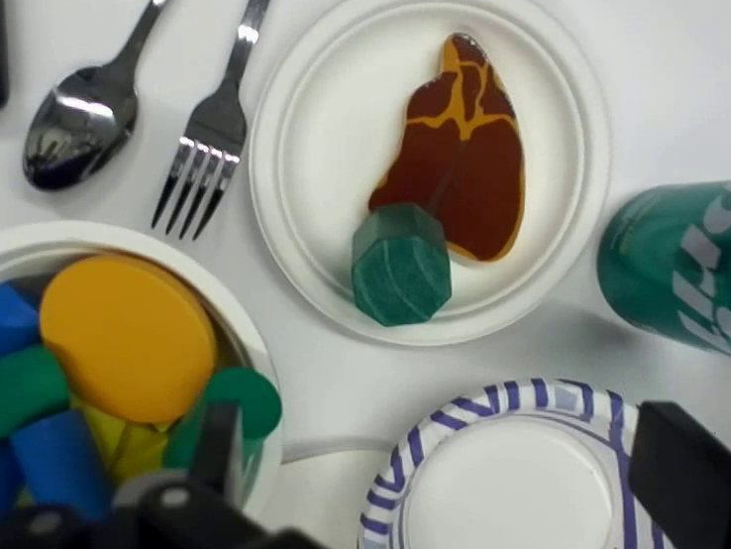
The distance from the camera to the white plate at (353,71) is 30.2 cm.
To grasp the green block at (400,262), the gripper must open about 3.7 cm.
The green block at (400,262) has a depth from the camera of 27.0 cm.
